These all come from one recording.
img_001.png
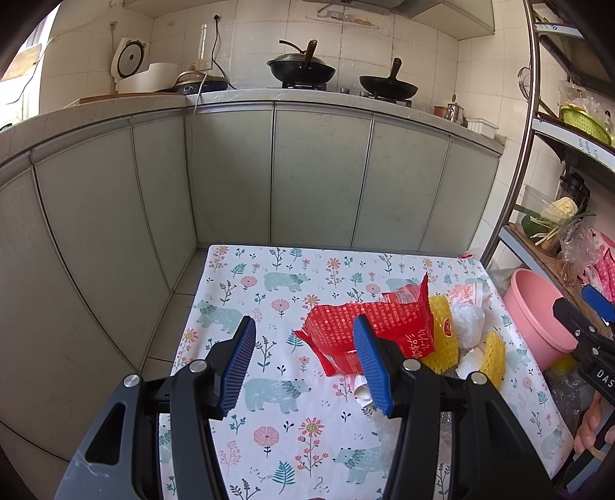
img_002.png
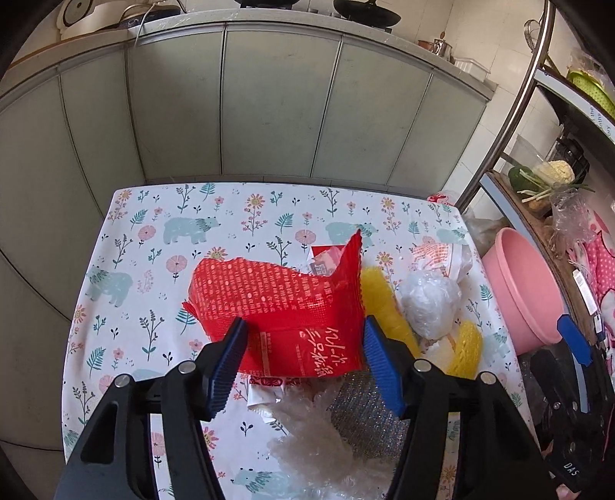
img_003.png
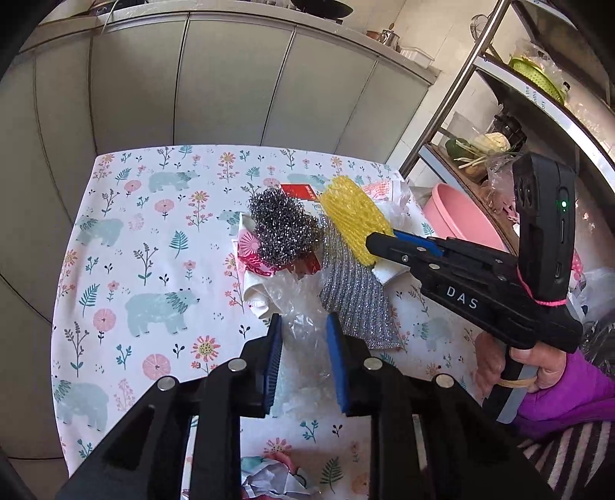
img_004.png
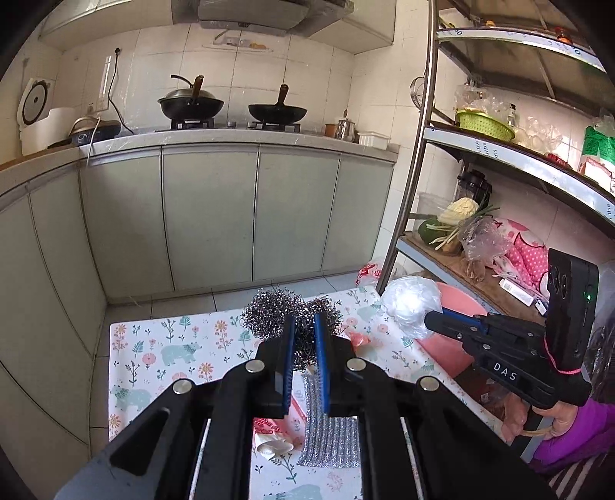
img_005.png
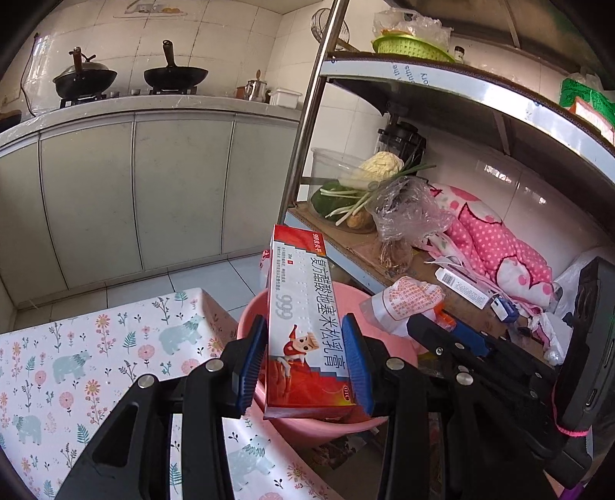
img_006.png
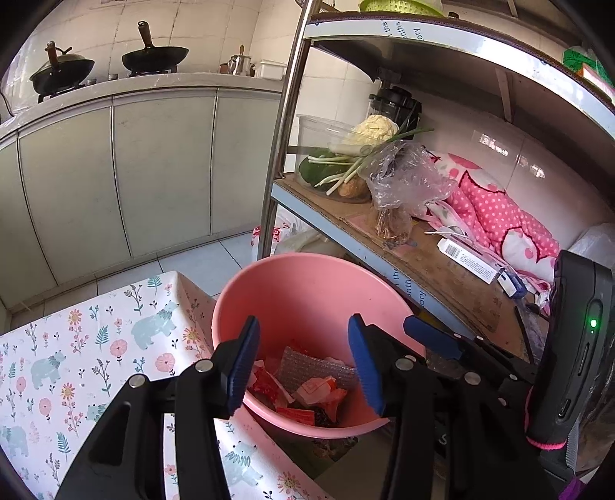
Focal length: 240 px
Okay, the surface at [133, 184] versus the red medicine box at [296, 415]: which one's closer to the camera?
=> The red medicine box at [296, 415].
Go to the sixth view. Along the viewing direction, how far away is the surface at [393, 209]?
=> 399 mm.
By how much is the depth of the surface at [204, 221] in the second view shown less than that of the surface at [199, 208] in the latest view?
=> 693 mm.
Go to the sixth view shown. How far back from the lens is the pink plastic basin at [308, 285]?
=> 327 mm.
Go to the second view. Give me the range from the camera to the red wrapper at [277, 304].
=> 110 mm.
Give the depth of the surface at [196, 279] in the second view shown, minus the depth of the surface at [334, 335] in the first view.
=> -57 mm.
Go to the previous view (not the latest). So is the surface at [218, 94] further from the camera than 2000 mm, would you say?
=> No.
